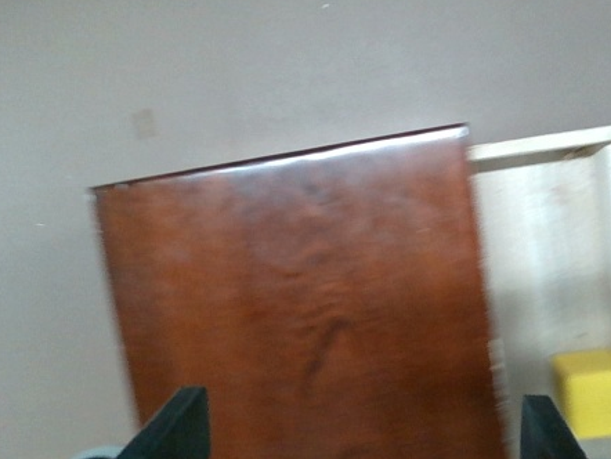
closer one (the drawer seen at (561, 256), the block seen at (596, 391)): The block
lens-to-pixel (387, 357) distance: 13.8 inches
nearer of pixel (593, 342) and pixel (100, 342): Pixel (593, 342)
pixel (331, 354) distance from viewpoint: 14.1 inches
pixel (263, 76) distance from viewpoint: 22.0 inches
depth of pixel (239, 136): 22.5 inches
